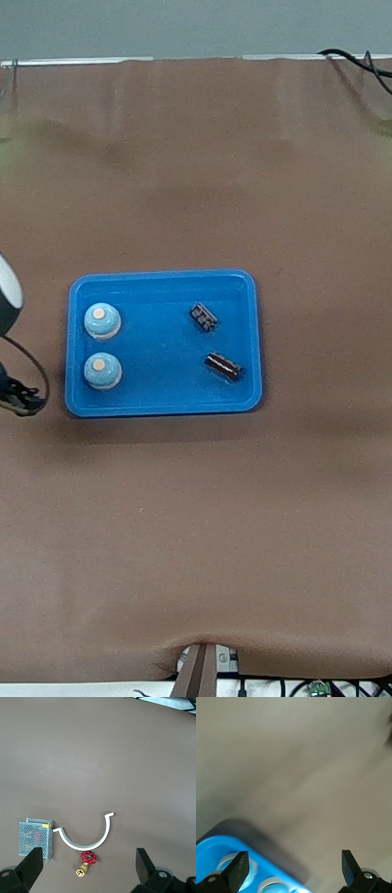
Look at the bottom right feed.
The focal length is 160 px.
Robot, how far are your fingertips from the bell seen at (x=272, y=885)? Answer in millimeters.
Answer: It's 177 millimeters.
